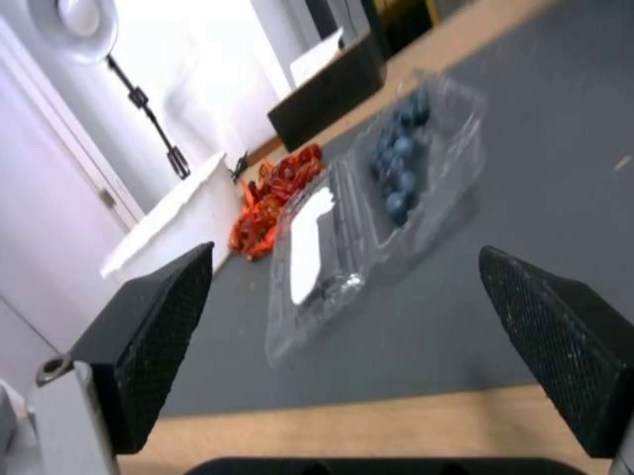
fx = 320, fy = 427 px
The container at (389, 198) is more remote from the camera than point (325, 402) by 3in.
The container at (389, 198) lies at a distance from point (195, 227) of about 11in.
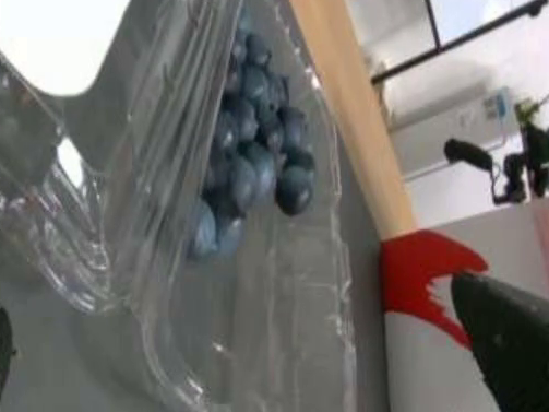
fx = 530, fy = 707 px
Point (430, 95) is more remote from the camera than point (181, 244) by 115in.
Point (516, 61) lies at a distance from point (181, 244) of about 121in.
